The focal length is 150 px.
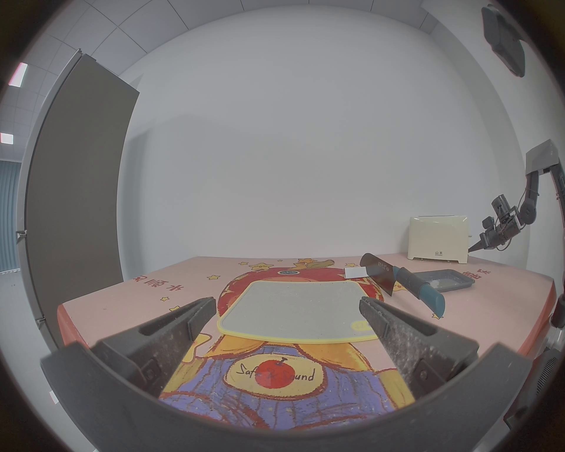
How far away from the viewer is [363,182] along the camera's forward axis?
59.0cm

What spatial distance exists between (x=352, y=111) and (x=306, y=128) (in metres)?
0.239

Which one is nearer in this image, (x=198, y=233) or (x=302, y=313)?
(x=302, y=313)

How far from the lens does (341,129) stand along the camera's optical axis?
0.581 meters

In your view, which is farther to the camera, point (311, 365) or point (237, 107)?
point (237, 107)

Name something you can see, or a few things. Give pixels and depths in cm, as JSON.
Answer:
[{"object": "grey cutting board", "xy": [295, 308], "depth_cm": 24.9}]

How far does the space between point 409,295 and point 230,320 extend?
34.0cm

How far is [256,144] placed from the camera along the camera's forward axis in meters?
0.607

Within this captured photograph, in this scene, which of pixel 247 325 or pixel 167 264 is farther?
pixel 167 264

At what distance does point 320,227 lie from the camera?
0.606 meters

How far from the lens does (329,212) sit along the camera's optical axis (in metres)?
0.602

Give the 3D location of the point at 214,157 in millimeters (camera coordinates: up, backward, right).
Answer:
(317, -622, -334)

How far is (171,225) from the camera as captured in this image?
0.646 meters

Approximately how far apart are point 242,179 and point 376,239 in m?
0.621

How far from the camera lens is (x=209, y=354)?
0.452 ft

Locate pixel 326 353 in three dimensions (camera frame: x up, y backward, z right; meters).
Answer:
(-0.150, -0.146, 0.047)

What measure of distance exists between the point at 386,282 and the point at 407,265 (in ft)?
0.793

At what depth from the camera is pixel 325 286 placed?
0.333 meters
